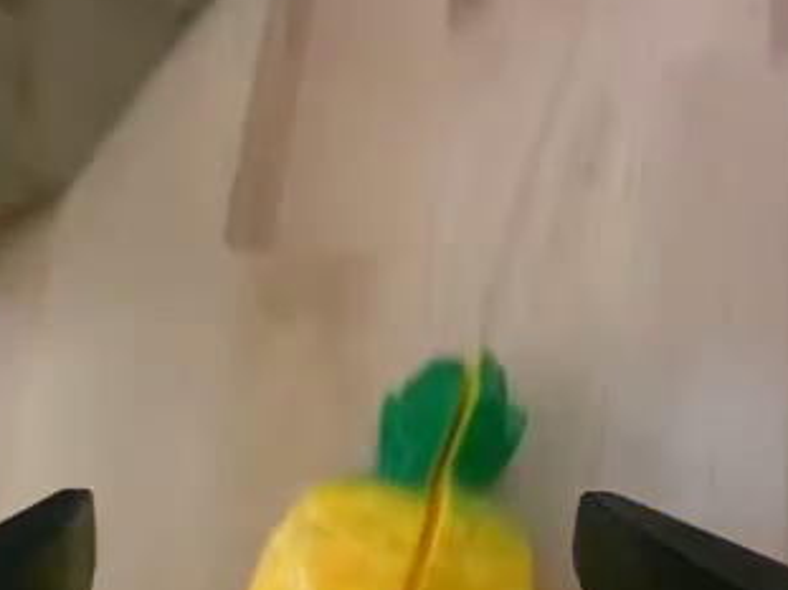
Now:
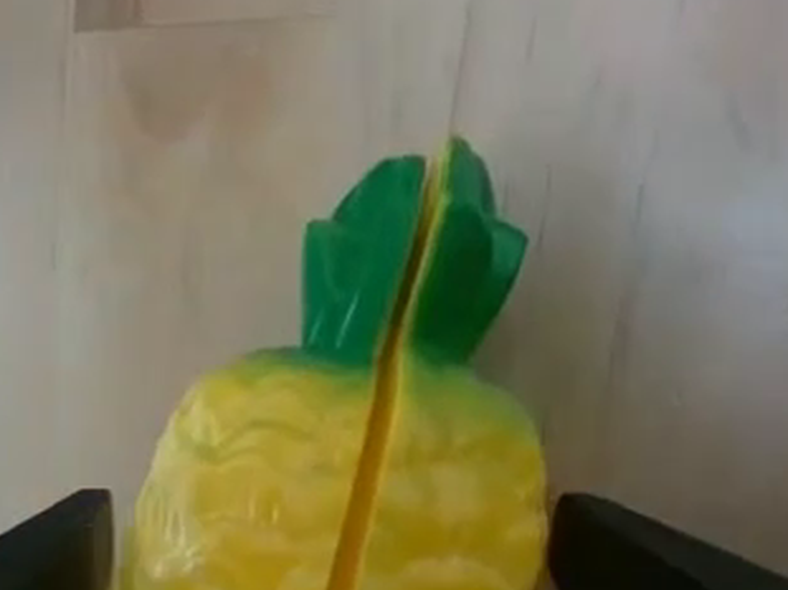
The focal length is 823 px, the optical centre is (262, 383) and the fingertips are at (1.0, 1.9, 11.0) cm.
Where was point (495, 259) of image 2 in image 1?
[508, 426]
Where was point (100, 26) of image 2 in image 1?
[244, 248]
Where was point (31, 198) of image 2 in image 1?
[177, 365]
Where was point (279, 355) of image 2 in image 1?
[369, 479]
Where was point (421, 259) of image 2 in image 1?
[462, 422]
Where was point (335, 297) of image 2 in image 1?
[402, 443]
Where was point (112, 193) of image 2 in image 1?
[241, 364]
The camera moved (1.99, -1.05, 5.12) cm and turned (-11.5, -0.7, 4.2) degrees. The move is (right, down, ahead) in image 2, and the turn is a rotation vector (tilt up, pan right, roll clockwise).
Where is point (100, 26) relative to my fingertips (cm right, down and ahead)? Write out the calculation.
In image 1: (244, 248)
Lens distortion: small
With the camera's turn undone = (244, 248) rotated by (11.5, 0.7, -4.2) degrees = (237, 72)
Parallax in x = 237 - 100 = 137 px
Pixels from centre = 237 - 262 = -25 px
Depth = (focal length × move right - pixels from centre × move ahead) / parallax = (823 × 1.99 - (-25) × 5.12) / 137 = (1637.77 - (-128)) / 137 = 1765.77 / 137 = 12.9 cm
Right of the camera = (x - centre x) × depth / focal length = (100 - 262) × 12.9 / 823 = -2.5 cm
Down from the camera = (y - centre y) × depth / focal length = (26 - 383) × 12.9 / 823 = -5.6 cm
From the fingertips = (right, down, depth) - fingertips = (-2.5, -5.6, 12.9) - (1.0, 1.9, 11.0) = (-3.5, -7.5, 1.9) cm
Would the fingertips close on that exact spot? no
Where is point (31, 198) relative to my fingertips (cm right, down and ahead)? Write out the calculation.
In image 1: (177, 365)
Lens distortion: small
With the camera's turn undone = (177, 365) rotated by (11.5, 0.7, -4.2) degrees = (178, 203)
Parallax in x = 178 - 31 = 147 px
Pixels from centre = 178 - 262 = -84 px
Depth = (focal length × move right - pixels from centre × move ahead) / parallax = (823 × 1.99 - (-84) × 5.12) / 147 = (1637.77 - (-430.08)) / 147 = 2067.85 / 147 = 14.1 cm
Right of the camera = (x - centre x) × depth / focal length = (31 - 262) × 14.1 / 823 = -4.0 cm
Down from the camera = (y - centre y) × depth / focal length = (198 - 383) × 14.1 / 823 = -3.2 cm
From the fingertips = (right, down, depth) - fingertips = (-4.0, -3.2, 14.1) - (1.0, 1.9, 11.0) = (-5.0, -5.1, 3.1) cm
Would the fingertips close on that exact spot? no
